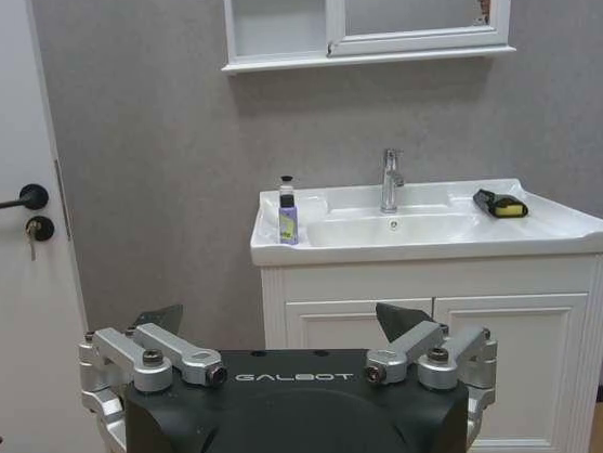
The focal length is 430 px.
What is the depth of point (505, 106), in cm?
127.5
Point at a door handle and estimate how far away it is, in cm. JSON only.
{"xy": [5, 204], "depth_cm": 80.0}
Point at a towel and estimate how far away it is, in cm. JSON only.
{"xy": [500, 204], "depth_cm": 115.8}
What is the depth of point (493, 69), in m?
1.250
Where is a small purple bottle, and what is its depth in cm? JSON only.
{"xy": [288, 219], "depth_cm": 102.7}
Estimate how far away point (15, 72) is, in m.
0.780
